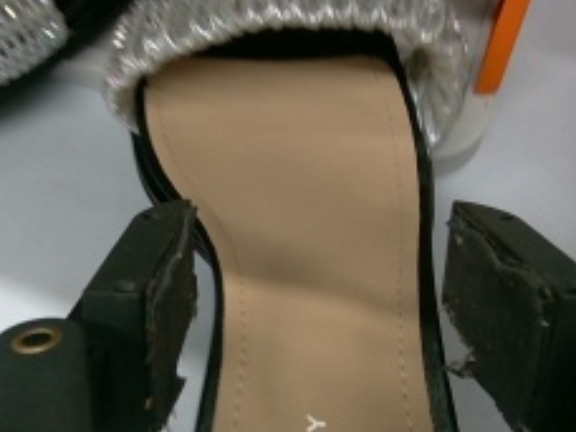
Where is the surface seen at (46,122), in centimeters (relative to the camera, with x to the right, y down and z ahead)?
(-8.6, -3.3, 19.1)

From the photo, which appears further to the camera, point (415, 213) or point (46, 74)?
point (46, 74)

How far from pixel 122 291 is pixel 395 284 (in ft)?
0.183

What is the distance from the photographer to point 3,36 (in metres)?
0.162

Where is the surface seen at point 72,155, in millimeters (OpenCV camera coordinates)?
(-74, -21, 185)

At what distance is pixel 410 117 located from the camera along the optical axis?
15.3cm

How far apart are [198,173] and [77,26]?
72 mm

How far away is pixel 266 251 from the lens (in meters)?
0.132

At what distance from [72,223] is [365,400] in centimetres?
11.3

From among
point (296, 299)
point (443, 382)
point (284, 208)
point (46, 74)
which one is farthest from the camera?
point (46, 74)

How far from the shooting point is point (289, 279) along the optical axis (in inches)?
4.95

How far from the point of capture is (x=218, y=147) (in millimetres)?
154

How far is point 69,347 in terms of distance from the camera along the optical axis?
6.4 cm

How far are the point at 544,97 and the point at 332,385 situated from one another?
0.449 ft

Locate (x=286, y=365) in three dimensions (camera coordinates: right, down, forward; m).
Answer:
(0.000, 0.030, 0.111)

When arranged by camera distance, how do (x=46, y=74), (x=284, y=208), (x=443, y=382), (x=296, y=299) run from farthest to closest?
(x=46, y=74), (x=284, y=208), (x=296, y=299), (x=443, y=382)

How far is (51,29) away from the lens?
6.68 inches

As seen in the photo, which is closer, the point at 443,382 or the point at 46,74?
the point at 443,382

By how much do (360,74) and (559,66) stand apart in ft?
0.276

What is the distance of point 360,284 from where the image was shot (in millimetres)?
123

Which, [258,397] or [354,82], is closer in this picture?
[258,397]

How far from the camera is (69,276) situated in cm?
16.5
